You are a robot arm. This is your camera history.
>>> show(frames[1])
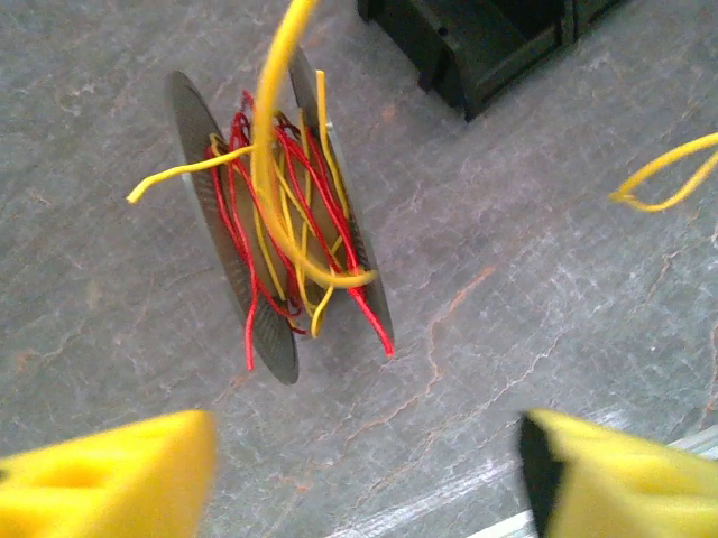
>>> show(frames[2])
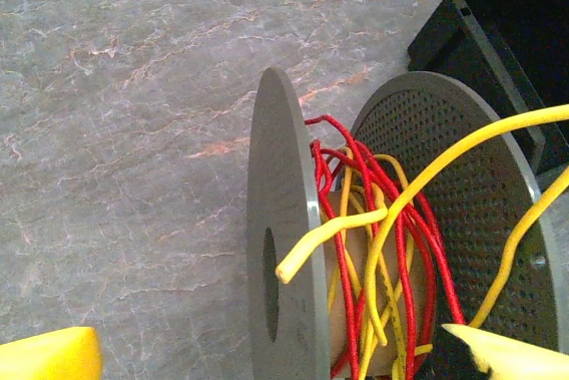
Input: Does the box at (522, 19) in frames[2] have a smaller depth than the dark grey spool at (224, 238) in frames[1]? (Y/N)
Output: N
